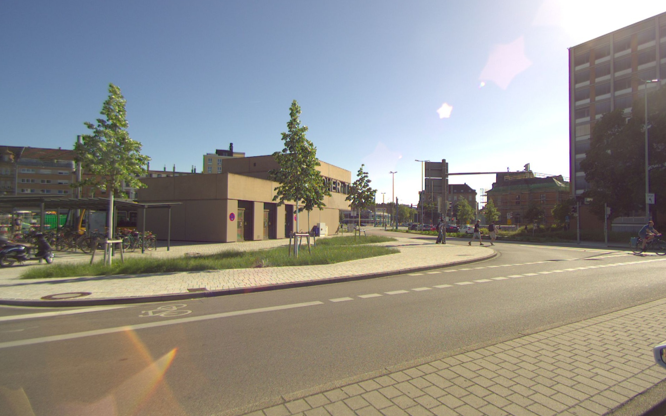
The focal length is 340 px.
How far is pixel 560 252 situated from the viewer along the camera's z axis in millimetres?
16193

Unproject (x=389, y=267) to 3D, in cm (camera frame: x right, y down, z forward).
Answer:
(169, 170, 1024)

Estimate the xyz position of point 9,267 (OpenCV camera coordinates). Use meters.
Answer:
(-10.74, 1.91, 11.54)

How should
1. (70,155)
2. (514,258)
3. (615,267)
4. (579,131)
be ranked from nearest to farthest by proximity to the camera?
(615,267) → (70,155) → (514,258) → (579,131)

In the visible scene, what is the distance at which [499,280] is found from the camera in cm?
837

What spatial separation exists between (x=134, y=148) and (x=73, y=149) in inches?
69.2

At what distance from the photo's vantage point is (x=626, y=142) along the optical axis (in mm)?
41183

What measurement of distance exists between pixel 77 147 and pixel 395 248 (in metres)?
13.7

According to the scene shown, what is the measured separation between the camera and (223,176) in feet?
76.5

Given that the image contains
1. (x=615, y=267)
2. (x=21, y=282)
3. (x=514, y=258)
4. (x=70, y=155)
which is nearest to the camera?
(x=21, y=282)

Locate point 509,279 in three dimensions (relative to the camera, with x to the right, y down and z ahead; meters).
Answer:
(4.34, 1.69, 8.42)

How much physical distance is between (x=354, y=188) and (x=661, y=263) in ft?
59.3

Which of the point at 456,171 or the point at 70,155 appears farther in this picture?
the point at 456,171

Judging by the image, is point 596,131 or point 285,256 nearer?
point 285,256

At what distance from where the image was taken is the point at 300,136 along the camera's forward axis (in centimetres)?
1365

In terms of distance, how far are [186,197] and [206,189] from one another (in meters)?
2.09

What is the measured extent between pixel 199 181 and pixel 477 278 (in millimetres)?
20577

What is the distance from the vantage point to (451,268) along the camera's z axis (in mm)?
10499

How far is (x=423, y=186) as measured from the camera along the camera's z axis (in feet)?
86.6

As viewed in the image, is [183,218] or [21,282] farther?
[183,218]

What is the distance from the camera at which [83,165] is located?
1153cm

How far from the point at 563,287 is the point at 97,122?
1419cm

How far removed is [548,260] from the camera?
12.6 meters
